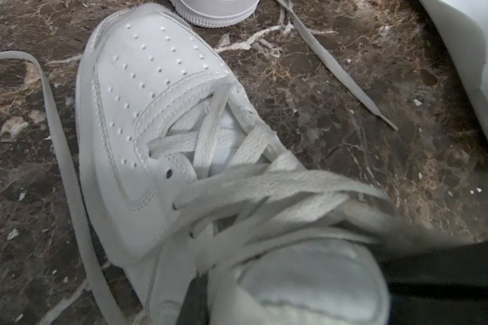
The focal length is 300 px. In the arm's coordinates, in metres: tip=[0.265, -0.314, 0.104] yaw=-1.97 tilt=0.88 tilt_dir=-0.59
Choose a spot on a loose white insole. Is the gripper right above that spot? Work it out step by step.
Loose white insole: pixel (465, 39)
Going straight down, the gripper lands at: (181, 273)
Gap right in the image ≈ 0.226 m
Gap up in the image ≈ 0.164 m
Image right, in the arm's axes = (cos(yaw), sin(yaw)) = (cos(-1.97), sin(-1.97)) = (-0.389, -0.921)
Image up, in the arm's axes = (-sin(yaw), cos(yaw)) = (0.921, -0.389)
Move = gap right × image right + gap up × image up = 0.226 × (-0.389, -0.921) + 0.164 × (0.921, -0.389) = (0.063, -0.272) m
Goal = tip + move = (0.265, -0.314) + (0.063, -0.272) = (0.328, -0.586) m
Length of the move = √(0.063² + (-0.272)²) = 0.279 m
Lined up (within 0.02 m)? 0.279 ≥ 0.02, so no
